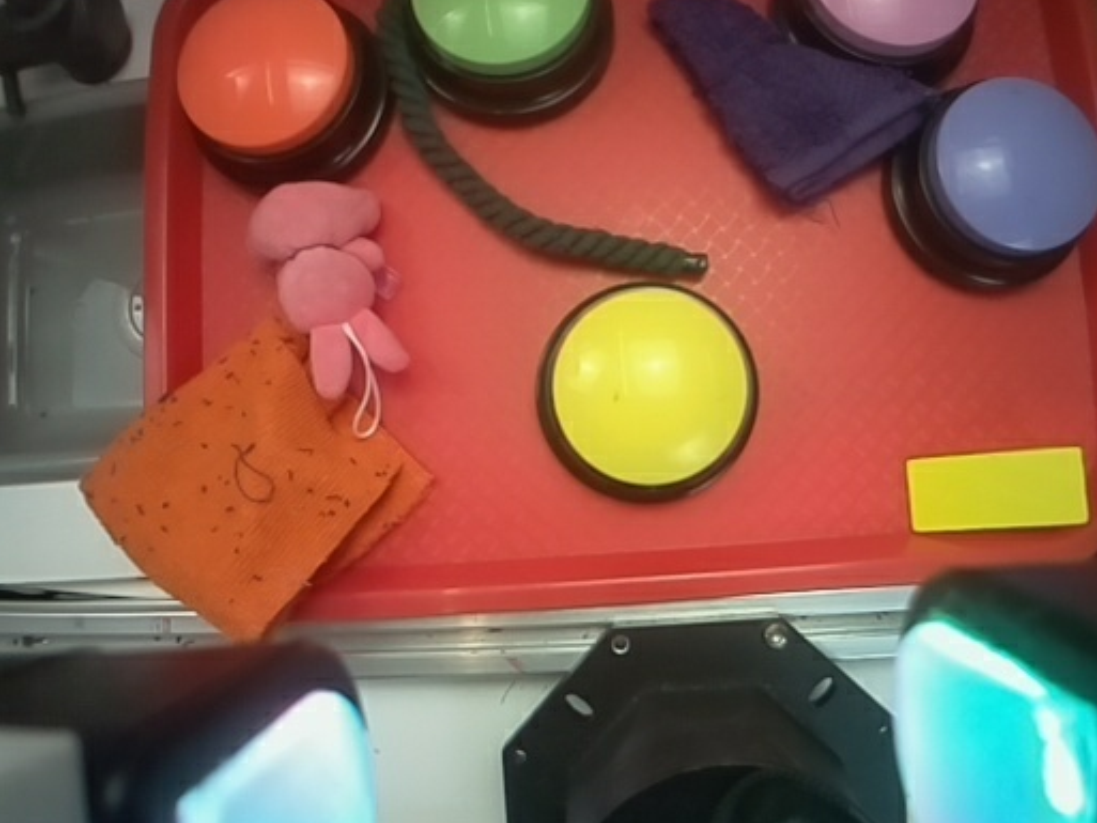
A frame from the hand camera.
The camera sees the orange button @ (264, 71) at a depth of 0.259 metres.
For the yellow card, the width is 0.031 metres.
Depth-wise, of the red tray and the orange cloth @ (246, 477), the nearer is the orange cloth.
Taking depth into account, the orange cloth @ (246, 477) and the yellow card @ (995, 488) are 0.288 metres apart.
